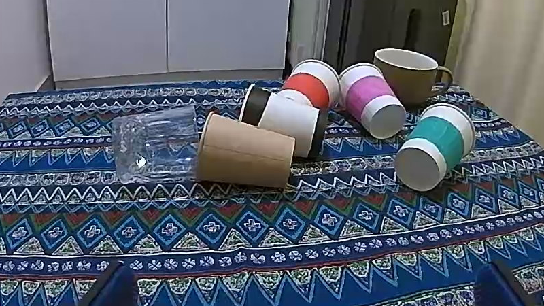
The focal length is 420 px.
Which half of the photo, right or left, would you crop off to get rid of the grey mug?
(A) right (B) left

A

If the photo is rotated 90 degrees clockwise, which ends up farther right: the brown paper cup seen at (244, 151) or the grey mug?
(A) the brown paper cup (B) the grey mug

B

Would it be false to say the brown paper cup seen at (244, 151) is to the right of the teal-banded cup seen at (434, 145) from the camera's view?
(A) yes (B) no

A

